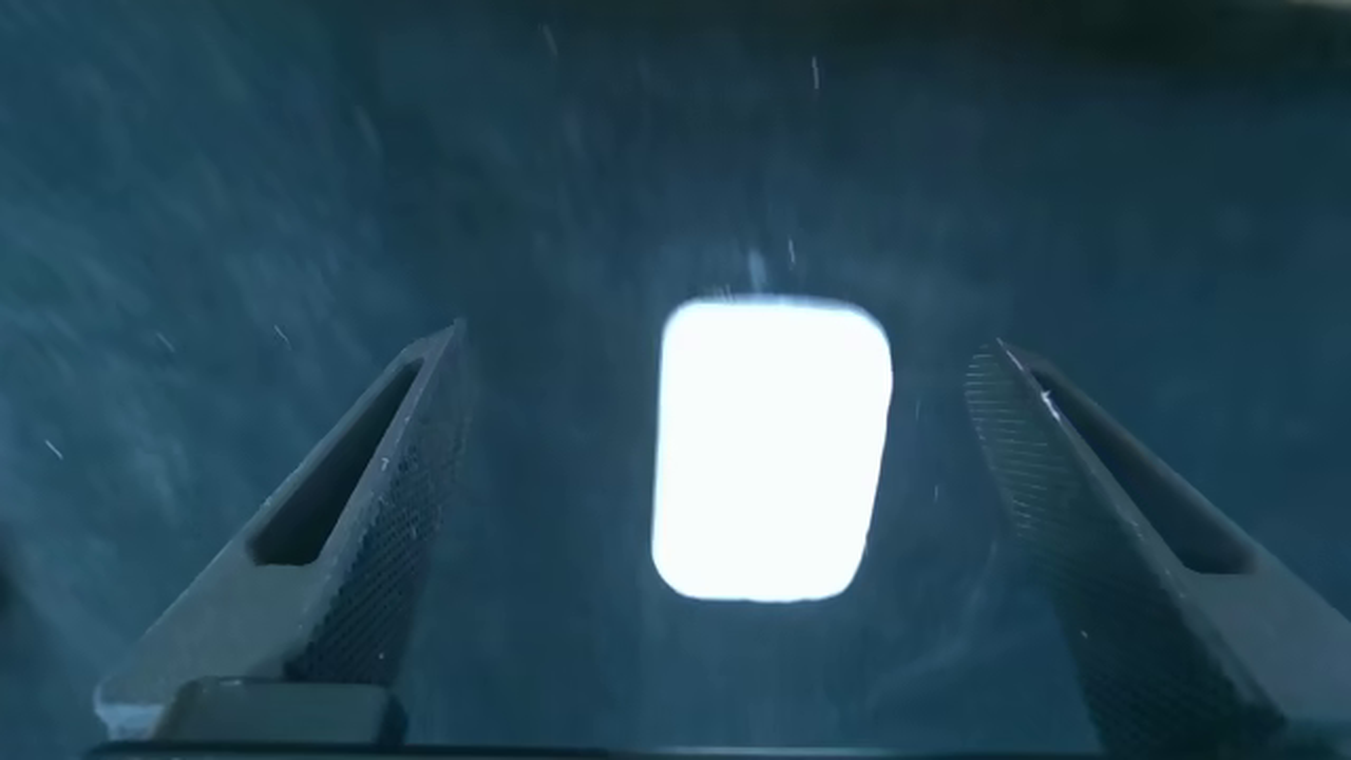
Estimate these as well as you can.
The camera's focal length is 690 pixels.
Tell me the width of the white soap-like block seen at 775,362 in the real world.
Roughly 2.5 in
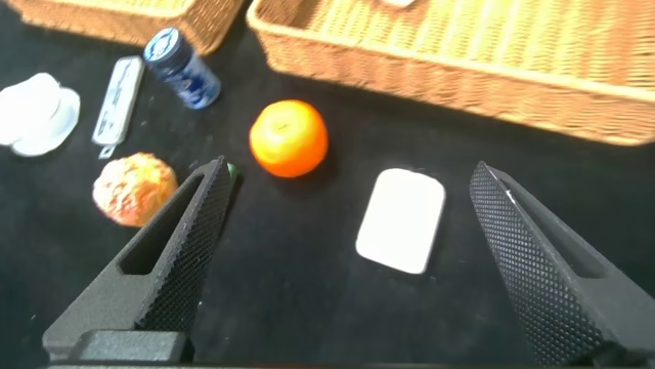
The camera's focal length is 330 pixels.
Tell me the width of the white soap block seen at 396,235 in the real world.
Roughly 2.5 in
